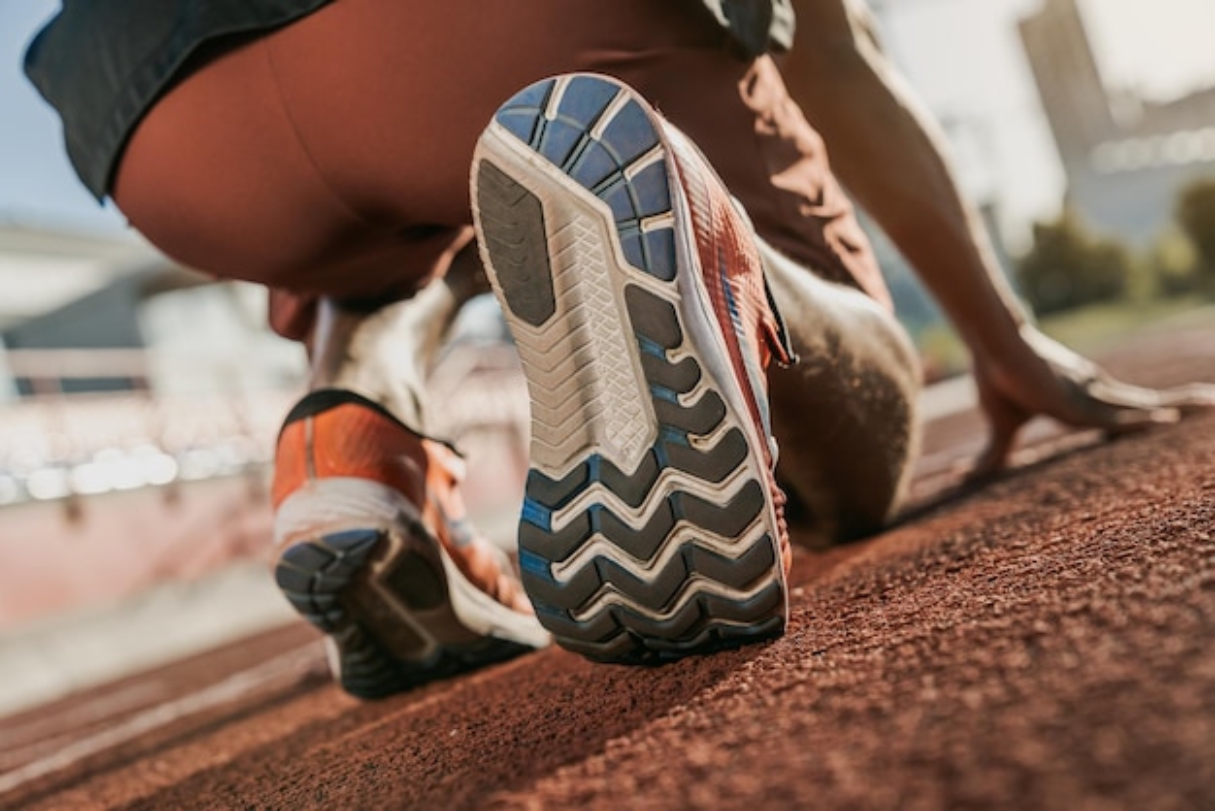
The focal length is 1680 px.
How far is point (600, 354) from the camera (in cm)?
73.2
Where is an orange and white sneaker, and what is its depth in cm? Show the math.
Location: (635, 377)
Edges: (577, 74), (688, 650)
Span in the image = √((688 − 577)² + (650 − 74)²) = 587 px
True span ≈ 25.5 cm
Distance from the camera = focal length × true span ÷ span in the image = 1680 × 25.5 ÷ 587 = 73.0 cm
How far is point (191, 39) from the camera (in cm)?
85.7
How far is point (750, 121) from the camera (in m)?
0.88
